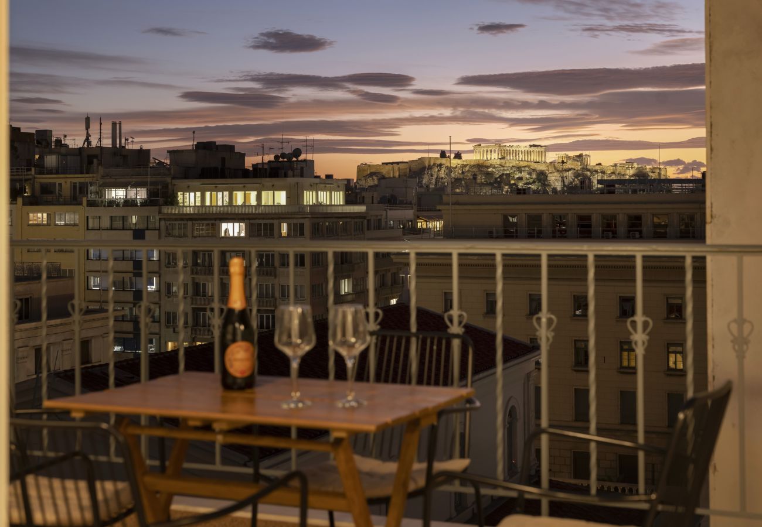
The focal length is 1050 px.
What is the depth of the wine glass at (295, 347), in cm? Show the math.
Endpoints: (295, 304), (295, 408)
Real span ≈ 28.9 cm
Span in the image = 408 − 304 = 104 px
Depth = focal length × real span ÷ span in the image = 1050 × 28.9 ÷ 104 = 291.8 cm
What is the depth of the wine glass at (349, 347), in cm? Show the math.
Endpoints: (349, 303), (349, 408)
Real span ≈ 29.0 cm
Span in the image = 408 − 303 = 105 px
Depth = focal length × real span ÷ span in the image = 1050 × 29.0 ÷ 105 = 290.0 cm
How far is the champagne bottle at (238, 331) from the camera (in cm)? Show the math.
Endpoints: (238, 256), (237, 390)
Real span ≈ 38.4 cm
Span in the image = √((238 − 237)² + (390 − 256)²) = 134 px
Depth = focal length × real span ÷ span in the image = 1050 × 38.4 ÷ 134 = 300.9 cm
